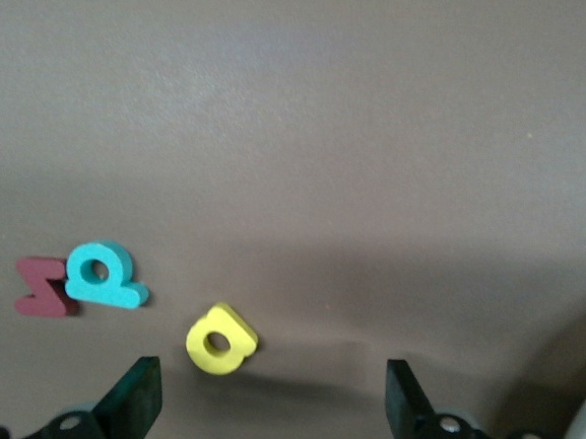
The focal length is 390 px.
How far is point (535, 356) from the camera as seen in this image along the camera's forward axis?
157 millimetres

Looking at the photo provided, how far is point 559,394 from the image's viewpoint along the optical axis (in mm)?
157

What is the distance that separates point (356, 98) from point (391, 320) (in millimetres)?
91

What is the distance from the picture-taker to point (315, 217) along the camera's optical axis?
15.9cm

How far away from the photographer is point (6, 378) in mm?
176

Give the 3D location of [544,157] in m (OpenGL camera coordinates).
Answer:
(0.099, 0.024, -0.151)

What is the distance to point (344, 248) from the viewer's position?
160mm

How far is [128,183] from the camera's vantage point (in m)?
0.16

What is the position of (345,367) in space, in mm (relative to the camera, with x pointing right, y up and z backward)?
(22, -63, -164)

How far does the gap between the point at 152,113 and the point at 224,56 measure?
37mm

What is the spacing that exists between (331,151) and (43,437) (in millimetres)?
129

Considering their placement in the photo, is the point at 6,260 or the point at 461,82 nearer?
the point at 461,82

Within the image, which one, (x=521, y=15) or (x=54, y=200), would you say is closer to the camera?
(x=521, y=15)

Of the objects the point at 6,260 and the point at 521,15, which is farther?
the point at 6,260

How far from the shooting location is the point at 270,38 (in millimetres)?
155

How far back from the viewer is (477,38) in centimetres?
14.9

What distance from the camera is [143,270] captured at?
167 millimetres

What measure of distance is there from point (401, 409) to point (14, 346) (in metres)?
0.17

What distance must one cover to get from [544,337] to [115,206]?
0.608 feet

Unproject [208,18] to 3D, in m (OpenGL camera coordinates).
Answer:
(-0.033, 0.079, -0.156)

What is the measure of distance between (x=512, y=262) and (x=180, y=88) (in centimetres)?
15.1
